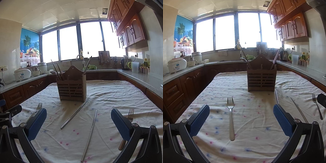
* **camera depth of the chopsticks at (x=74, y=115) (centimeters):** 28.0
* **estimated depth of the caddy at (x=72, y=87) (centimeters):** 38.3
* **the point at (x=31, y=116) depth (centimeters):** 25.9
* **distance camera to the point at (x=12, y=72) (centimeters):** 112.0
